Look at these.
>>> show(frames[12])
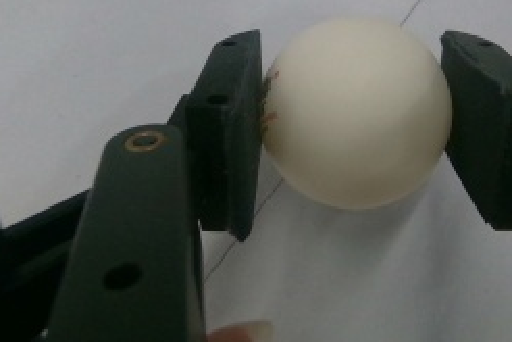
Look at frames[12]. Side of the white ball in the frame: right.
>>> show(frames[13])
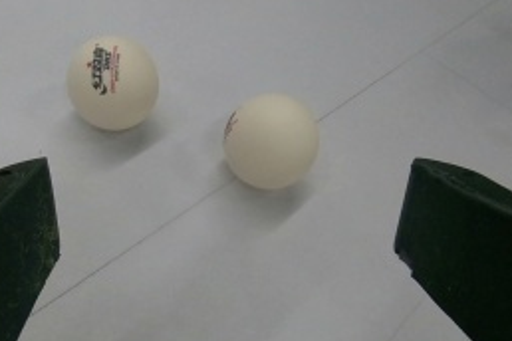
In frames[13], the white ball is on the left.
